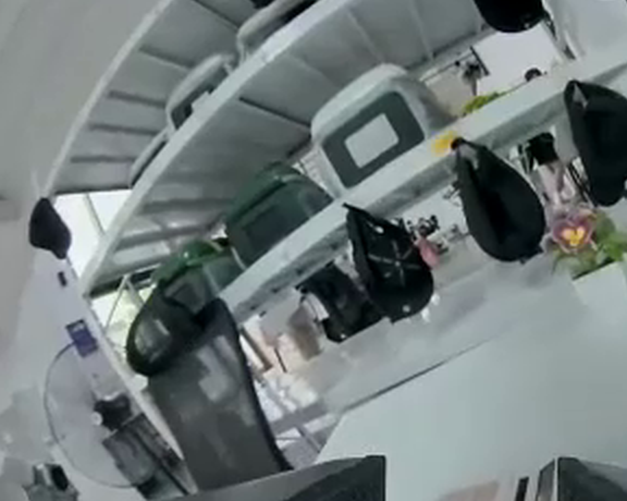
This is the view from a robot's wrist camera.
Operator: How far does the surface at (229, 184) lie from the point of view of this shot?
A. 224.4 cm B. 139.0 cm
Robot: B. 139.0 cm
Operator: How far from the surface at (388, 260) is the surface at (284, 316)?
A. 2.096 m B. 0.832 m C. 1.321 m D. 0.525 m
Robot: A. 2.096 m
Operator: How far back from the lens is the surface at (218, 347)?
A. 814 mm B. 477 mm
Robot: A. 814 mm
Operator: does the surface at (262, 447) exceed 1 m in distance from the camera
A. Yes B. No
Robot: B. No
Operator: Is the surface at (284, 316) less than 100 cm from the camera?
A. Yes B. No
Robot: B. No
